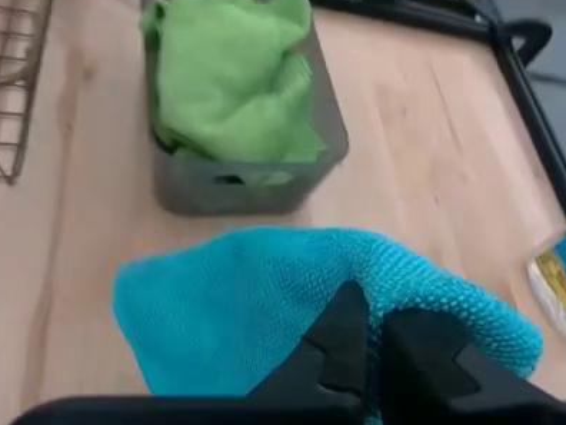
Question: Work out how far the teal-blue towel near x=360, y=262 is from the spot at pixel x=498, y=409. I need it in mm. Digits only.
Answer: 59

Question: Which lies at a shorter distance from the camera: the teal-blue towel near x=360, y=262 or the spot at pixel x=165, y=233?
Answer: teal-blue towel near x=360, y=262

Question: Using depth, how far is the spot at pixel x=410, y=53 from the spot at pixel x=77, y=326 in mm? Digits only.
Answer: 456

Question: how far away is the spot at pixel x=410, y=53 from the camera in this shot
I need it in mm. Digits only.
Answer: 547

